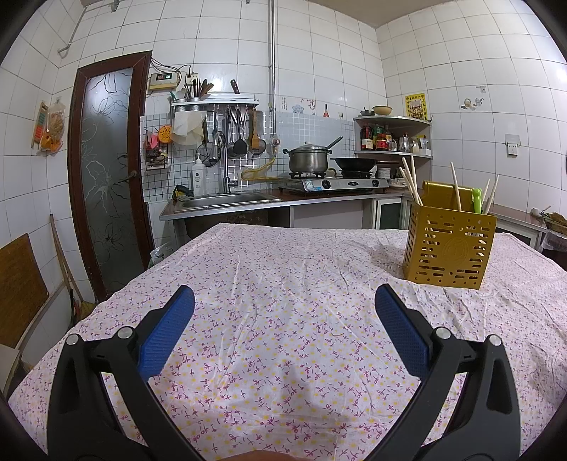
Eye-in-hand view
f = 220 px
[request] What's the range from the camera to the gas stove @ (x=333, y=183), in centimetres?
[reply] 122.4 cm
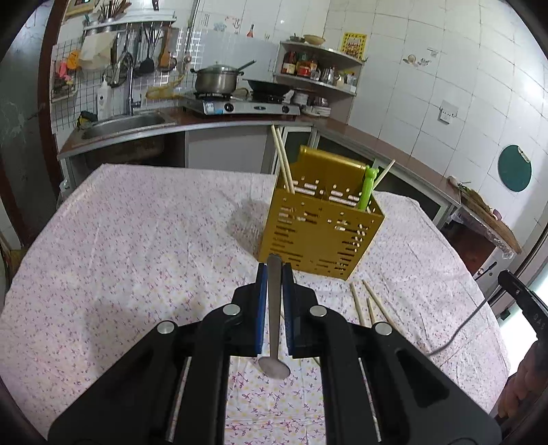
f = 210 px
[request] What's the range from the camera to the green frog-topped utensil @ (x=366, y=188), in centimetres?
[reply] 30.0 cm
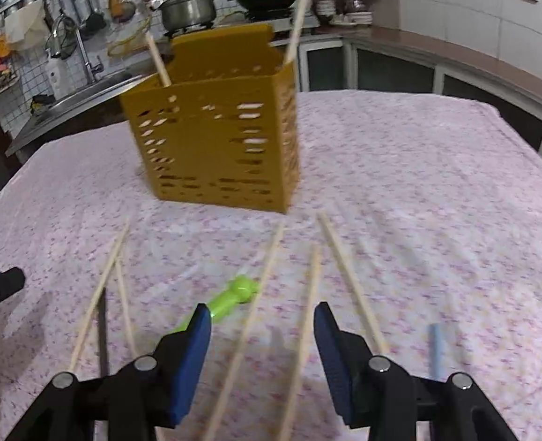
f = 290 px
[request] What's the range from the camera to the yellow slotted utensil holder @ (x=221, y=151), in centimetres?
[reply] 24.5 cm
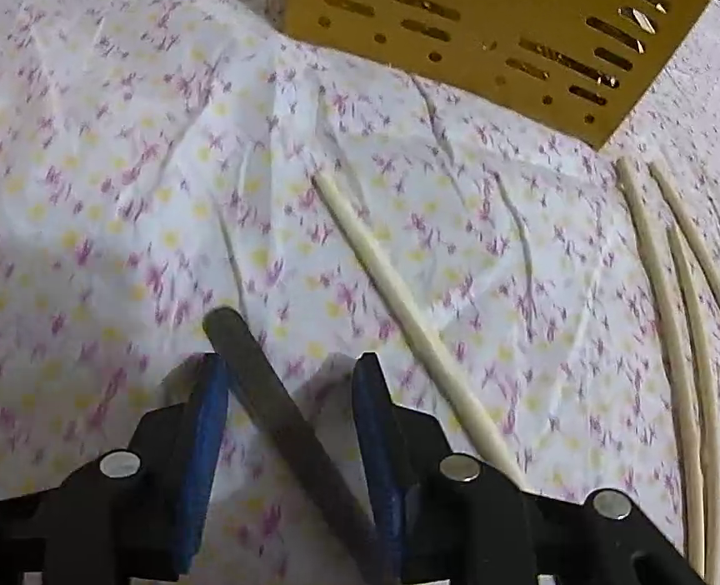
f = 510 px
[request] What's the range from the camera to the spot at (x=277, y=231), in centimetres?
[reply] 14.2 cm
